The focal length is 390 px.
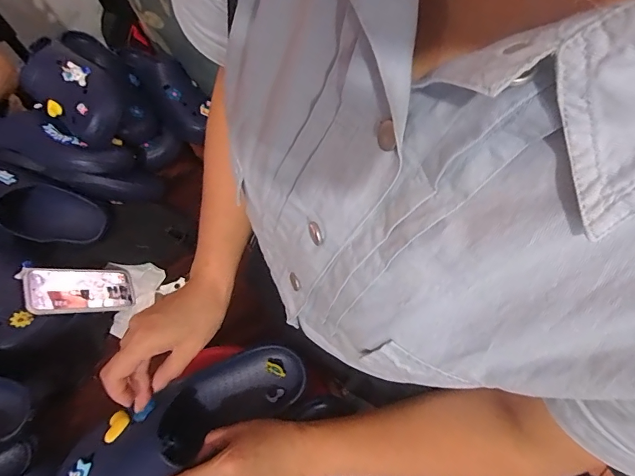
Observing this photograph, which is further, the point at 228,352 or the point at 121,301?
the point at 121,301

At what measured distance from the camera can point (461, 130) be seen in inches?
5.96

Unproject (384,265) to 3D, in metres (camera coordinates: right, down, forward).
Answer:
(0.037, 0.015, 0.207)

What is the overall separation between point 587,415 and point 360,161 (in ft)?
0.664

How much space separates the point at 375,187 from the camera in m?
0.202

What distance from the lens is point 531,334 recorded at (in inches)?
6.77

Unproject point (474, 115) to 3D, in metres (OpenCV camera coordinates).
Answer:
(0.060, -0.046, 0.143)

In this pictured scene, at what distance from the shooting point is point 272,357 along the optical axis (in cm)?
48.6

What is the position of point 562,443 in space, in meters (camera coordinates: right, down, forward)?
(0.185, 0.155, 0.278)

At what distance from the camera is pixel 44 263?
0.745 m

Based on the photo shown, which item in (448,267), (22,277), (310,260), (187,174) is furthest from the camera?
(187,174)

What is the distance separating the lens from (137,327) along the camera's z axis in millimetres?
385

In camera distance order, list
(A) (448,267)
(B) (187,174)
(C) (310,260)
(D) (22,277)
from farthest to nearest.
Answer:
(B) (187,174), (D) (22,277), (C) (310,260), (A) (448,267)

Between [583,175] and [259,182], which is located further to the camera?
[259,182]

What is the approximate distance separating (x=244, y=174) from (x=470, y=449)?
28.8cm

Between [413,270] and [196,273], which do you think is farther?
[196,273]

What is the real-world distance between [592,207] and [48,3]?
2.152 m

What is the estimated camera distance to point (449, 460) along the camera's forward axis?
32.3 centimetres

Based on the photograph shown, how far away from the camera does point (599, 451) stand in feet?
0.719

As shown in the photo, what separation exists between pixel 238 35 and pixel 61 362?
28.88 inches

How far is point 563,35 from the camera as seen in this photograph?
0.106 meters

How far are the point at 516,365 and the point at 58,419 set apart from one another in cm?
80.4

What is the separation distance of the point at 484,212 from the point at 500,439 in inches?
9.45
